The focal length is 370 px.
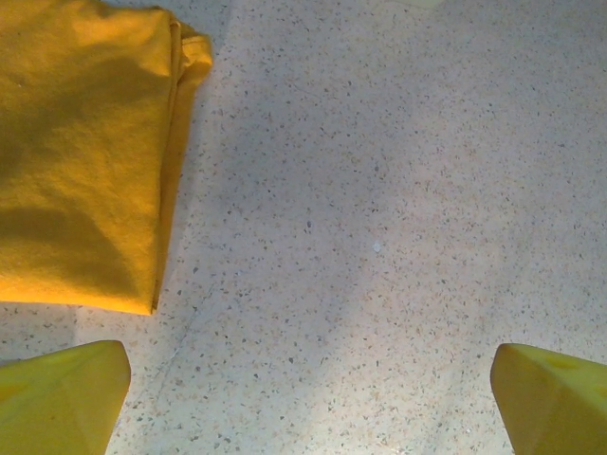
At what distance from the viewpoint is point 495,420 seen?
1.060ft

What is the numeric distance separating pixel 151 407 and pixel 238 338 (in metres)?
0.07

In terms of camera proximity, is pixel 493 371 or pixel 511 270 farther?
pixel 511 270

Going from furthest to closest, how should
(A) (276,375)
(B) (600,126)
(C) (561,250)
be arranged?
(B) (600,126) > (C) (561,250) > (A) (276,375)

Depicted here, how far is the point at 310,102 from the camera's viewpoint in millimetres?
321

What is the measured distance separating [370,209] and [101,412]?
0.872ft

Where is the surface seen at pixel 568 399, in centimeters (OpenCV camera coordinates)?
(4.9, 3.2, 6.7)

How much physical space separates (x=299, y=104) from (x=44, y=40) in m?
0.18

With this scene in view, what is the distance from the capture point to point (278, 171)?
0.981 feet

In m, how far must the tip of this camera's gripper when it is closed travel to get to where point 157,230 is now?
0.18

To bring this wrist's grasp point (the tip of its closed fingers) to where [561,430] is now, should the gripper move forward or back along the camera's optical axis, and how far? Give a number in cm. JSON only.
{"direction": "back", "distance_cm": 2.4}

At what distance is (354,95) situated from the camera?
339 millimetres

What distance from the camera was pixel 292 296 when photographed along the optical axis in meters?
0.28

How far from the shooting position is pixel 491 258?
35.7 centimetres

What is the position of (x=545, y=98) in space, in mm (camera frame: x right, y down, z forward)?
(286, -152, 431)

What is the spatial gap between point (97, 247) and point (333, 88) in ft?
0.76

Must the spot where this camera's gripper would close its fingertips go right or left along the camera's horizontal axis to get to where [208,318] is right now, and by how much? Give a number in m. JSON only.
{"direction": "left", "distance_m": 0.068}

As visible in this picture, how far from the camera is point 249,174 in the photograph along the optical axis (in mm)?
290

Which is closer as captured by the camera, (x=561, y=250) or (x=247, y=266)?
(x=247, y=266)

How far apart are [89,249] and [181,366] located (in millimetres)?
97

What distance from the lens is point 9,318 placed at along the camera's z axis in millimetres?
221

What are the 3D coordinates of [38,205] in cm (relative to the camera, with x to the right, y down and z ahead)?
(-15.6, -1.3, 21.5)

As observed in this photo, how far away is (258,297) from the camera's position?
0.900 ft

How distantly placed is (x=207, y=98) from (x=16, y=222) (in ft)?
0.51

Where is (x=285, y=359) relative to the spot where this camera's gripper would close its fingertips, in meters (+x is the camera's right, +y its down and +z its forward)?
(-0.015, 0.064, 0.179)

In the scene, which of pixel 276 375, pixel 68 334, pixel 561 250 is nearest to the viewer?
pixel 68 334
